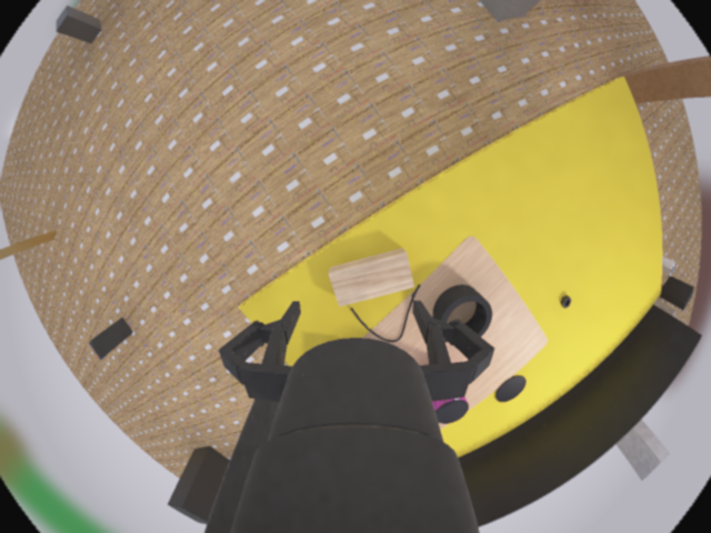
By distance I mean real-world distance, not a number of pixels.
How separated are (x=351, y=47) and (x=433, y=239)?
1.220 metres

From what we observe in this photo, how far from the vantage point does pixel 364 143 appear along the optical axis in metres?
1.136

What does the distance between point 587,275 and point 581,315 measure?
4.33 inches

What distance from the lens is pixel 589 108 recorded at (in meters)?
0.312

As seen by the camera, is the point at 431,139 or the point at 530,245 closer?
the point at 530,245

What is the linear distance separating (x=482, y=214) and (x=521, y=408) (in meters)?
0.577

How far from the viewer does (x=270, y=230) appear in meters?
1.264

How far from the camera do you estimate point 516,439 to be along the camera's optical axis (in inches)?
23.50

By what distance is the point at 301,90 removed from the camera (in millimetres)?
1047

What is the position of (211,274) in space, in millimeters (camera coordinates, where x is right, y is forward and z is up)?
(-841, 1338, -49)

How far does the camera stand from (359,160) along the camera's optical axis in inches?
45.71

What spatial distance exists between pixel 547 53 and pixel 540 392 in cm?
188.4

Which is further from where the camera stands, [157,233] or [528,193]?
[157,233]

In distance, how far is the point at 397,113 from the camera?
3.566 ft

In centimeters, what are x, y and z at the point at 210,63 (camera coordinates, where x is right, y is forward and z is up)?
(-81.9, 96.2, 114.5)

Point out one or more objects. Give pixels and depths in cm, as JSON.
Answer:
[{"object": "coaster", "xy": [510, 389], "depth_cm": 51.2}, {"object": "block", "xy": [371, 277], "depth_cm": 39.3}, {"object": "nut", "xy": [566, 301], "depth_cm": 43.0}]

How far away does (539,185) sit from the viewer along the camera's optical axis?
1.224 ft

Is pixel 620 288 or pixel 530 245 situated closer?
pixel 530 245
